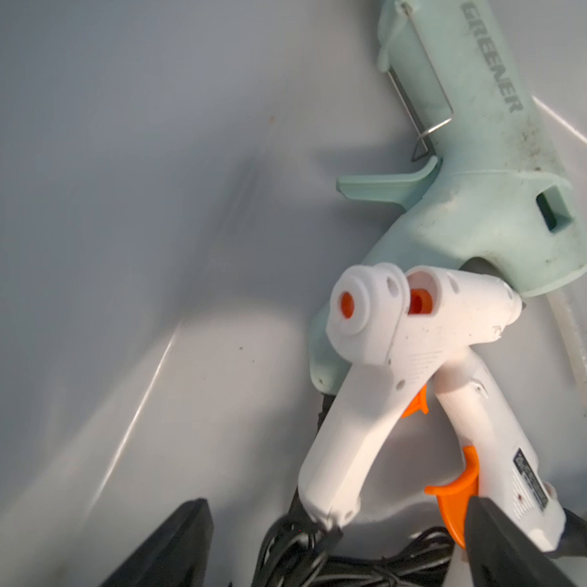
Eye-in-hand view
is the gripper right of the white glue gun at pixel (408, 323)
no
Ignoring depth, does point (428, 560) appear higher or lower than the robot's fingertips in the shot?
lower
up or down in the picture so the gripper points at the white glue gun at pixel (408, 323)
up
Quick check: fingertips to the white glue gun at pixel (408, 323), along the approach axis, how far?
3.4 centimeters
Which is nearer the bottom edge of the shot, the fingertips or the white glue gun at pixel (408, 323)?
the fingertips
